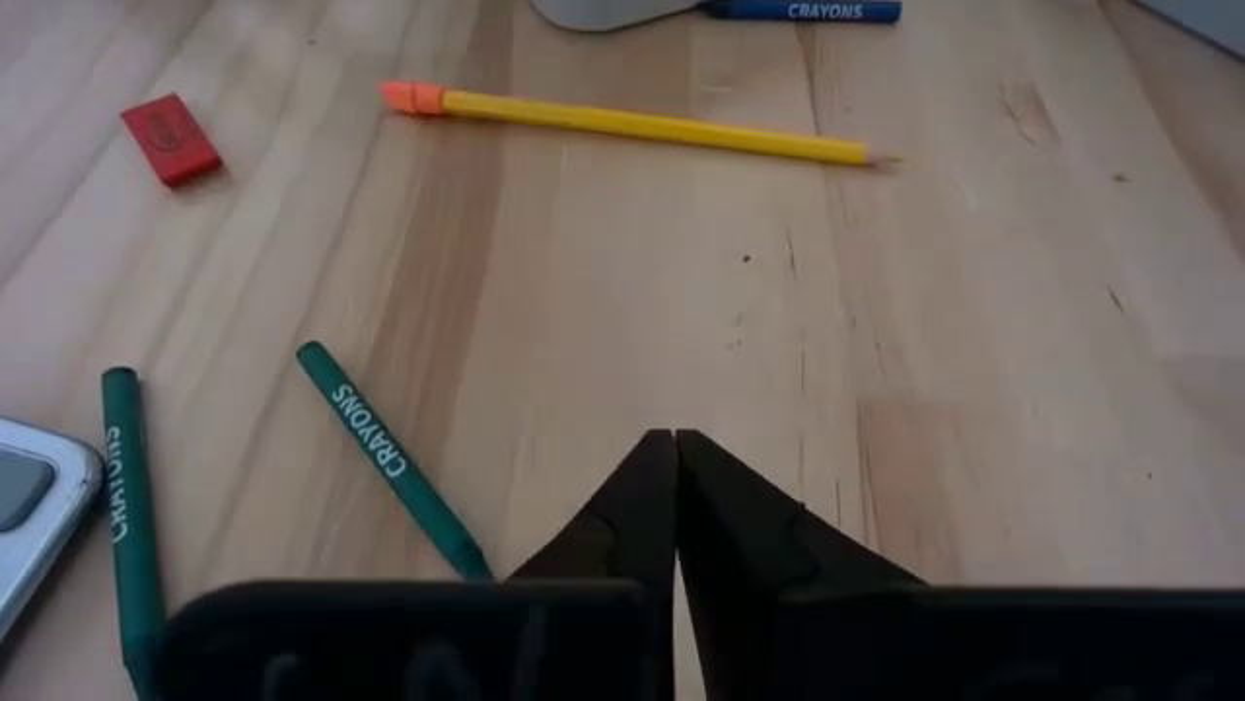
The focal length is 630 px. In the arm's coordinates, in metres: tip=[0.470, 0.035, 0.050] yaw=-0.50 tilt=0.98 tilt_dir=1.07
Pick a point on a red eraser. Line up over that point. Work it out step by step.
Red eraser: at (172, 141)
Spot straight below the gripper: (670, 563)
Offset right in the image ≈ -0.168 m
Offset up in the image ≈ 0.139 m
Image right, in the arm's axes = (cos(yaw), sin(yaw)) = (cos(-0.50), sin(-0.50)) = (0.878, -0.479)
Image up, in the arm's axes = (-sin(yaw), cos(yaw)) = (0.479, 0.878)
Move = offset right × image right + offset up × image up = -0.168 × (0.878, -0.479) + 0.139 × (0.479, 0.878) = (-0.081, 0.203) m
Target = tip + move = (0.470, 0.035) + (-0.081, 0.203) = (0.389, 0.238) m
Distance to move = √((-0.081)² + 0.203²) = 0.219 m
Lined up already (within 0.02 m)? 0.219 ≥ 0.02, so no
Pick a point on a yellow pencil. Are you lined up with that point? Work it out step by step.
Yellow pencil: at (642, 127)
Spot straight below the gripper: (670, 563)
Offset right in the image ≈ -0.005 m
Offset up in the image ≈ 0.150 m
Image right, in the arm's axes = (cos(yaw), sin(yaw)) = (cos(-0.50), sin(-0.50)) = (0.878, -0.479)
Image up, in the arm's axes = (-sin(yaw), cos(yaw)) = (0.479, 0.878)
Move = offset right × image right + offset up × image up = -0.005 × (0.878, -0.479) + 0.150 × (0.479, 0.878) = (0.067, 0.134) m
Target = tip + move = (0.470, 0.035) + (0.067, 0.134) = (0.537, 0.169) m
Distance to move = √(0.067² + 0.134²) = 0.150 m
Lined up (within 0.02 m)? 0.150 ≥ 0.02, so no
